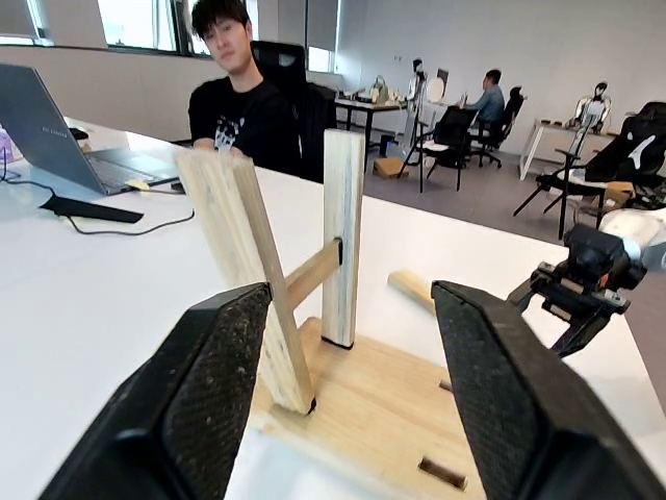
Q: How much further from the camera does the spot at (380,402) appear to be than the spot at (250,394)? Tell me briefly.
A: The spot at (380,402) sits 21.5cm further back.
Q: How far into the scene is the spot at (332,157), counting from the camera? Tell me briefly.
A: About 27.4cm.
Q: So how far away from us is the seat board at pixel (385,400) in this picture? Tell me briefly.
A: The camera is 30.1cm from the seat board at pixel (385,400).
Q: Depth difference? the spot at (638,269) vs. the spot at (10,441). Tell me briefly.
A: 5.5cm more distance.
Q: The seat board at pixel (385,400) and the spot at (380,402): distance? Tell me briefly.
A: Just about 0.6cm.
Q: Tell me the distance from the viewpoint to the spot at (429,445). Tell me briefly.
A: The camera is 26.9cm from the spot at (429,445).
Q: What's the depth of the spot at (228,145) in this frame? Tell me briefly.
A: About 112.5cm.
